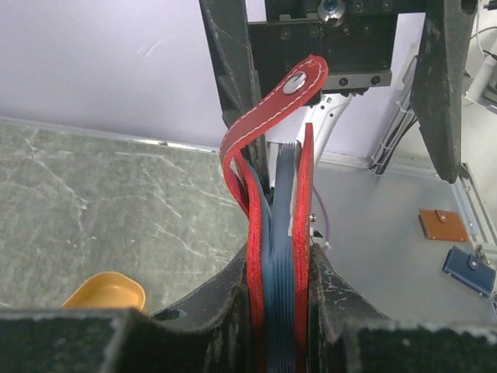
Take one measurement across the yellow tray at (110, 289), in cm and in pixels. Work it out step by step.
Actual size ≈ 9.8 cm
Edges: (77, 289), (143, 291)
Apparent size = √((143 − 77)² + (291 − 289)²) = 66 px
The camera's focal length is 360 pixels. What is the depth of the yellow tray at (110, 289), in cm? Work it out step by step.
Distance from the camera = focal length × actual size ÷ apparent size = 360 × 9.8 ÷ 66 = 53.5 cm
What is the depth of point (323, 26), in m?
0.191
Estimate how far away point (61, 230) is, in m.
0.646
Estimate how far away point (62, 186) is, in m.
0.703
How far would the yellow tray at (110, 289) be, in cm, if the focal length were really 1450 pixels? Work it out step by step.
Distance from the camera = focal length × actual size ÷ apparent size = 1450 × 9.8 ÷ 66 = 215.3 cm
